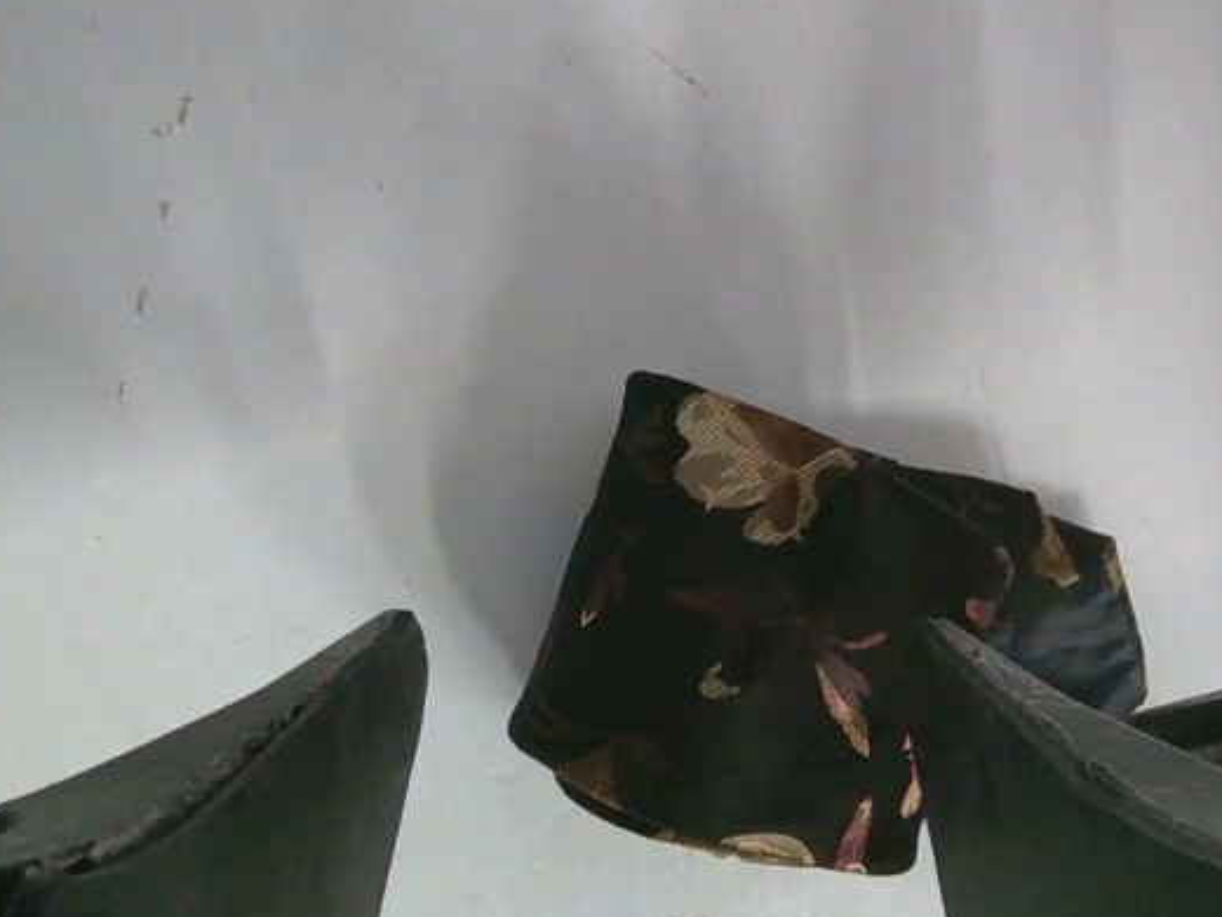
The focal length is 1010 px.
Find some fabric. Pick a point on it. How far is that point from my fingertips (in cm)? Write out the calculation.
Where the fingertips would meet: pixel (655, 640), depth ≈ 14.9 cm
Fabric: pixel (717, 715), depth ≈ 15.7 cm
Ahead = object depth - fingertip depth = 15.7 - 14.9 = 0.8 cm
Right of the fingertips ≈ 1.0 cm
Down from the fingertips ≈ 1.3 cm
Total distance = √(ahead² + right² + down²) = √(0.8² + 1.0² + 1.3²) = 1.8 cm
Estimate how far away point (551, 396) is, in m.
0.199
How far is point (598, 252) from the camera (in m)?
0.201
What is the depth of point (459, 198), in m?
0.186
